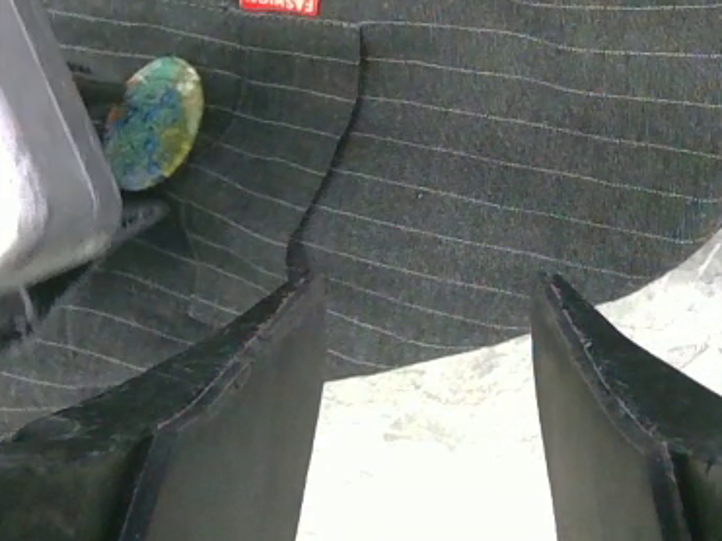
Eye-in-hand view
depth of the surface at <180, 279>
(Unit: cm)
26 centimetres
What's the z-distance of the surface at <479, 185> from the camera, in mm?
224 millimetres
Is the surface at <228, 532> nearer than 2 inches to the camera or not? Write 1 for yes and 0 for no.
0
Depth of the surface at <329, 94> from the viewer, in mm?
228 millimetres
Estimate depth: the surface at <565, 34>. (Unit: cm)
21 centimetres
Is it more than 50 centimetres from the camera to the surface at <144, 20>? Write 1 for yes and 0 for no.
0
